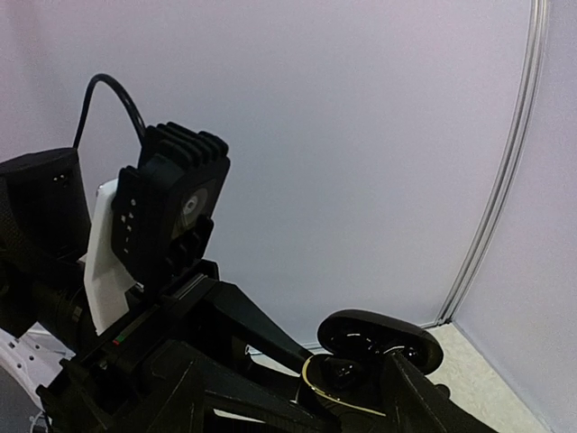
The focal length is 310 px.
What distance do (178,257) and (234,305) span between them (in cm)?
4.3

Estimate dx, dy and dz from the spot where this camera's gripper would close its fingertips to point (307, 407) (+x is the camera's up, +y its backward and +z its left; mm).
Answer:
(-25, -14, -6)

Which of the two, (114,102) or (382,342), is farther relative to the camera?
(114,102)

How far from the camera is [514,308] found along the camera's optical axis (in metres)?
0.526

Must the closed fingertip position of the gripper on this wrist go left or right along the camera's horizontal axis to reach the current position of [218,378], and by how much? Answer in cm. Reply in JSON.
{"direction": "left", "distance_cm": 2.7}

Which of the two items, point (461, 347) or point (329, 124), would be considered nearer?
point (329, 124)

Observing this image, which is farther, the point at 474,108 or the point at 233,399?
the point at 474,108

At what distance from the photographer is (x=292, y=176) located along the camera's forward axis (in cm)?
45.5

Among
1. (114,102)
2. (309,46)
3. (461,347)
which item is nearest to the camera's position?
(114,102)

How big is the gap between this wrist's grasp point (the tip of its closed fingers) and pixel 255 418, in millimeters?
27

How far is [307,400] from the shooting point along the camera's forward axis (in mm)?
106

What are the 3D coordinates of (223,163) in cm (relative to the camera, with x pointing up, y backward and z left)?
(1.8, -10.3, 2.3)

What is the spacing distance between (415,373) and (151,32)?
42.3 centimetres

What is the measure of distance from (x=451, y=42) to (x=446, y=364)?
0.621 metres

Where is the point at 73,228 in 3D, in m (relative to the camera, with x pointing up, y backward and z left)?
(-0.008, -0.142, 0.120)

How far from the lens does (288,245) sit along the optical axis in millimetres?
504

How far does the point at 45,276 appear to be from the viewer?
13.3 centimetres

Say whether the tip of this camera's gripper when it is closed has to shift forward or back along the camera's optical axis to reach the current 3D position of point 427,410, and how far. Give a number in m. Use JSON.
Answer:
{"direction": "back", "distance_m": 0.035}

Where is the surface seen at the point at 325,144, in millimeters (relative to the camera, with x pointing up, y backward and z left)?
(104, -448, -54)

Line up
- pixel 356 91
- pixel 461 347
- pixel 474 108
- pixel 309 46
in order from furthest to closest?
pixel 461 347, pixel 474 108, pixel 356 91, pixel 309 46

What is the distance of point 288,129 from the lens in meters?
0.423

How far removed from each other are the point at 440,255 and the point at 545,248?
0.789ft

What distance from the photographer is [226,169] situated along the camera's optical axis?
10.8 cm

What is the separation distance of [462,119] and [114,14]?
22.95 inches

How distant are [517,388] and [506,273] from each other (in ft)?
0.856

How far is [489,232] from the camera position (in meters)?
0.607

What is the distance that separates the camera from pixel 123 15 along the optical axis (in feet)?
0.965
